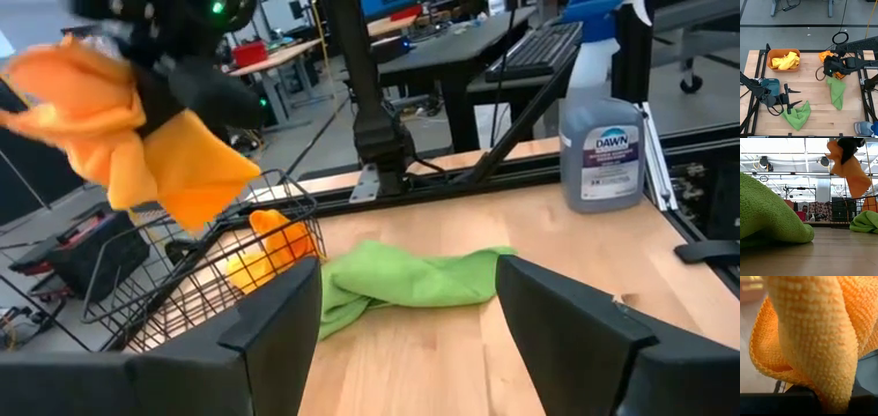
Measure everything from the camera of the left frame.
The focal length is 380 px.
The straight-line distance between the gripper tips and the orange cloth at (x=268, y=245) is 389 millimetres.
